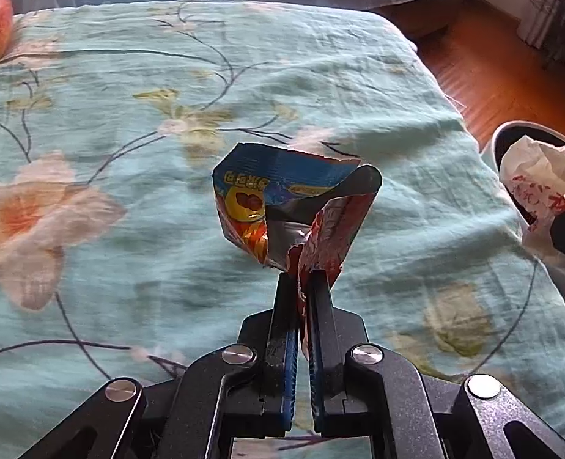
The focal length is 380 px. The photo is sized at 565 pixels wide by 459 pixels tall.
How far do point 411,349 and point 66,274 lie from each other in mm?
165

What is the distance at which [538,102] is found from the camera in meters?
1.302

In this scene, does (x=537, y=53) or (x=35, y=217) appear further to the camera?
(x=537, y=53)

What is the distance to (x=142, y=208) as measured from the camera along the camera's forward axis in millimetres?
188

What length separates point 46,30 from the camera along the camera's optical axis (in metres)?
0.291

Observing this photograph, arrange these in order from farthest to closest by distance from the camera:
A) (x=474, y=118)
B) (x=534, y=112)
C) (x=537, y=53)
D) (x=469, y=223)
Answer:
(x=537, y=53)
(x=534, y=112)
(x=474, y=118)
(x=469, y=223)

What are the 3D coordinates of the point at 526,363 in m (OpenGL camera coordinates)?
(0.118, -0.070, -0.150)

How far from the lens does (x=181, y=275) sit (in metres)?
0.169

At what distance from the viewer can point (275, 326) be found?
9.5cm

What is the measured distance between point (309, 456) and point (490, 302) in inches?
4.55

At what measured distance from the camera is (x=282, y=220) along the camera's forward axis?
0.380ft

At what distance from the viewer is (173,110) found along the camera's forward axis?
238 millimetres

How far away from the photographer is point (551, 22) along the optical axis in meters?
1.567

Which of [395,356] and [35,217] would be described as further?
[35,217]

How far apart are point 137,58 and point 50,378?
249mm

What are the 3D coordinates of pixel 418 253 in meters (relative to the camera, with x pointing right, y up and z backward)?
(0.070, -0.014, -0.187)

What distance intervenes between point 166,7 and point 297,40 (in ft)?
0.497
